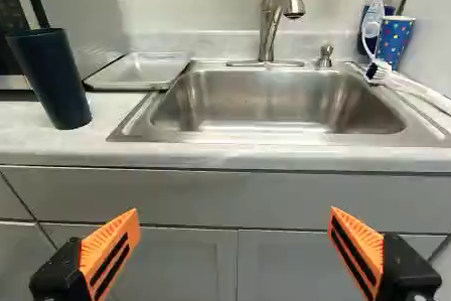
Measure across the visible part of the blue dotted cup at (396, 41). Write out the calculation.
Actual size ~ 8.5 cm
Opposite edges: (378, 36), (407, 45)
Size in pixels = sqrt((407 - 378)**2 + (45 - 36)**2) = 30 px
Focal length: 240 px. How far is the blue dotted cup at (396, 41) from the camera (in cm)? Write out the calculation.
Depth = focal length * actual size / size in pixels = 240 * 8.5 / 30 = 68.0 cm
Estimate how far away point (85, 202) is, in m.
0.481
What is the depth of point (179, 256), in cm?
57.2
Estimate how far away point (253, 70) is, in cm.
77.3
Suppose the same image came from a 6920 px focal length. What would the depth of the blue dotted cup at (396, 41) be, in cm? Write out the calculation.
Depth = focal length * actual size / size in pixels = 6920 * 8.5 / 30 = 1960.7 cm
